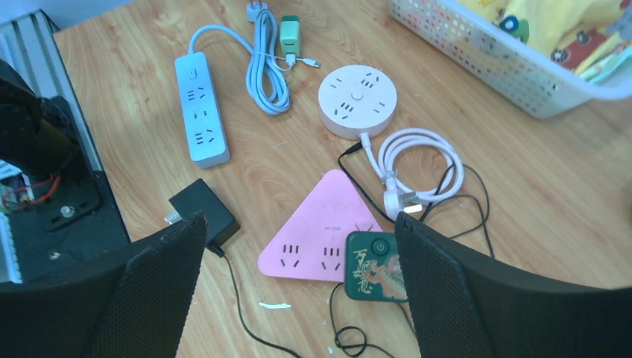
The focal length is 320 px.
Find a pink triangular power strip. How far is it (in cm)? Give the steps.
Location: (301, 255)
Edges: (293, 277), (359, 196)
Span in the image = sqrt((359 - 293)^2 + (277 - 196)^2) = 104 px
Real span: about 10.8 cm
Depth = focal length * real span / span in the image = 320 * 10.8 / 104 = 33.2 cm
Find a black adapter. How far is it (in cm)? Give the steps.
Location: (196, 199)
Edges: (184, 188), (226, 240)
Span in the image = sqrt((226 - 184)^2 + (240 - 188)^2) = 67 px
Real span: about 7.6 cm
Depth = focal length * real span / span in the image = 320 * 7.6 / 67 = 36.3 cm
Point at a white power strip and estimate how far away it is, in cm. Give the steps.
Location: (209, 153)
Edges: (182, 114), (218, 106)
Span in the image = sqrt((218 - 182)^2 + (114 - 106)^2) = 37 px
Real span: about 4.7 cm
Depth = focal length * real span / span in the image = 320 * 4.7 / 37 = 40.6 cm
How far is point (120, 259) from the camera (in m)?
0.089
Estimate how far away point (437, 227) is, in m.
0.367
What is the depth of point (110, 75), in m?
0.480
